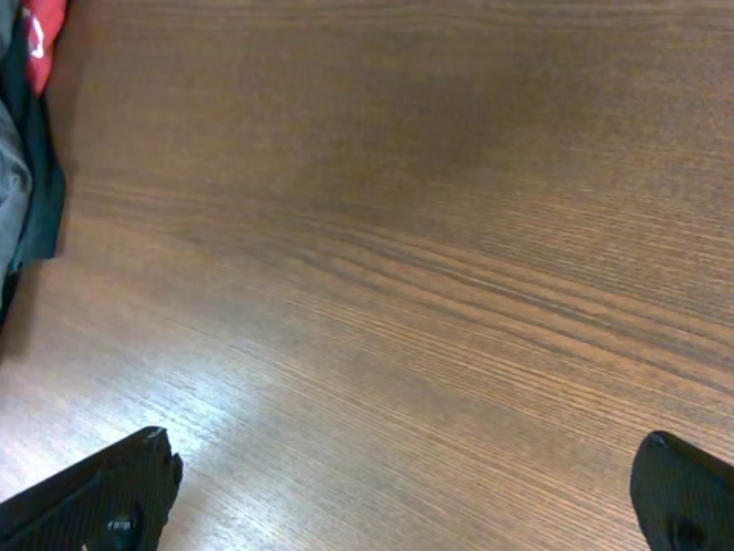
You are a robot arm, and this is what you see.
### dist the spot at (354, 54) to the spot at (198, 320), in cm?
Around 22.0 centimetres.

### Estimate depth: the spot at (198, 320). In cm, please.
That's 37.7 centimetres.

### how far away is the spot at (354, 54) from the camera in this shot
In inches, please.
It's 13.2 inches away.

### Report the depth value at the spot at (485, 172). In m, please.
Depth: 0.279 metres.

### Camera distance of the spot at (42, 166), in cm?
That's 48.1 centimetres.

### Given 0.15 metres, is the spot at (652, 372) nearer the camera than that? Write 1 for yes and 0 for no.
0

